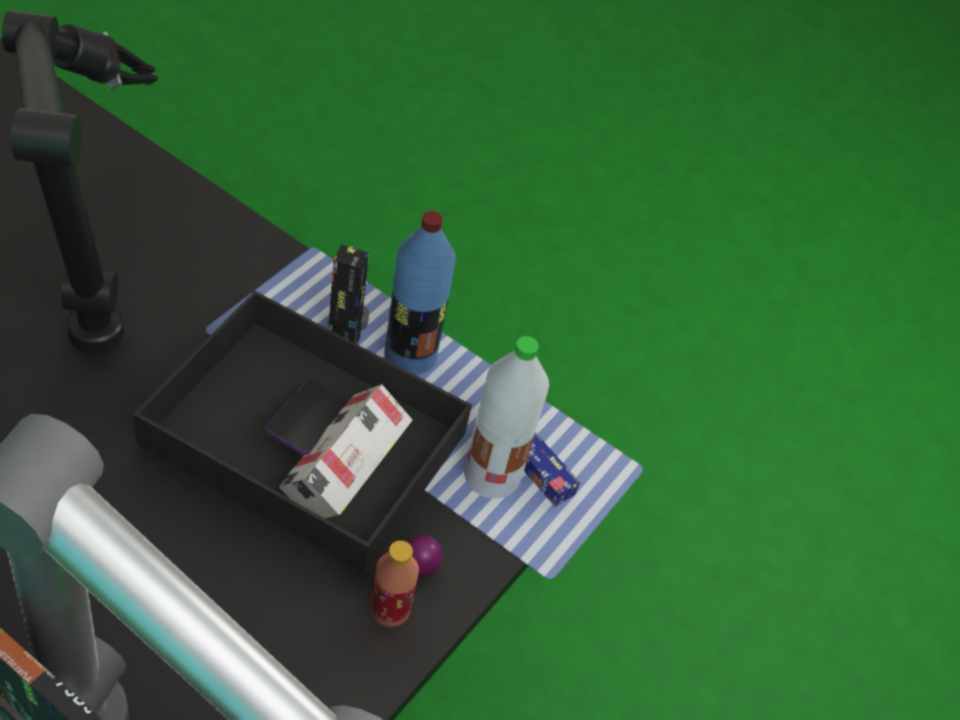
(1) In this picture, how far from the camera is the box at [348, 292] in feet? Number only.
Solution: 6.2
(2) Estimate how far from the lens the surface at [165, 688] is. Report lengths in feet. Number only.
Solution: 5.2
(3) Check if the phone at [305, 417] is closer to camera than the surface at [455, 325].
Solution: Yep
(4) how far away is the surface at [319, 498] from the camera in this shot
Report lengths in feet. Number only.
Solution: 5.6
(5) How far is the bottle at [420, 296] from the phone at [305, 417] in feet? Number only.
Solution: 0.8
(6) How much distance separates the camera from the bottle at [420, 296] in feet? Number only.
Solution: 6.0
